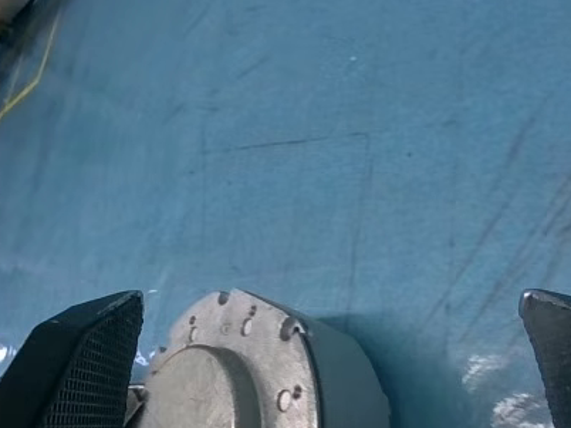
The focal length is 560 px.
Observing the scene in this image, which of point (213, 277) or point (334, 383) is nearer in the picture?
point (334, 383)

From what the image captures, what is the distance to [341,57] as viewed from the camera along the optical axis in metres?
0.228

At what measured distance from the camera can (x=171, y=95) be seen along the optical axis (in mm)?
343

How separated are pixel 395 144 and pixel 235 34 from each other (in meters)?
0.149

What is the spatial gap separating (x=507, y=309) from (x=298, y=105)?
0.431 ft

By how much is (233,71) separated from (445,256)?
0.569 feet

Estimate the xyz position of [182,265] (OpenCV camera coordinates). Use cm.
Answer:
(-5.0, 2.5, 26.9)

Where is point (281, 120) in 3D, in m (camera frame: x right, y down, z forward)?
(-0.002, -0.040, 0.246)

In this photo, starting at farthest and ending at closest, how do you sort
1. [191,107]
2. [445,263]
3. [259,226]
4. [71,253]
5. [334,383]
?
1. [71,253]
2. [191,107]
3. [259,226]
4. [445,263]
5. [334,383]

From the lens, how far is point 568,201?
0.139m

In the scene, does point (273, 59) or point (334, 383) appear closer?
point (334, 383)

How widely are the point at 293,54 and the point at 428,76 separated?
0.272 ft

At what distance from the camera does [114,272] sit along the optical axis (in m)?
0.320

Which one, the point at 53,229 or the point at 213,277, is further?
the point at 53,229

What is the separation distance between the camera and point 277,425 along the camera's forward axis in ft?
0.403

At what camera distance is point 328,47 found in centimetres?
23.7

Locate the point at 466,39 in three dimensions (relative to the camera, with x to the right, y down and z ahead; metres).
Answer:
(0.058, -0.056, 0.183)

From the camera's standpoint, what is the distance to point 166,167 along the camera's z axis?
1.031ft

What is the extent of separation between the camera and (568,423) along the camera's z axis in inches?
3.51

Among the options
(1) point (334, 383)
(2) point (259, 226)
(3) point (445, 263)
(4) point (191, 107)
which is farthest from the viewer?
(4) point (191, 107)

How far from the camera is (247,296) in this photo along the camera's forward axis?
15.0 centimetres

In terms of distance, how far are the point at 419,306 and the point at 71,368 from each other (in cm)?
11.2
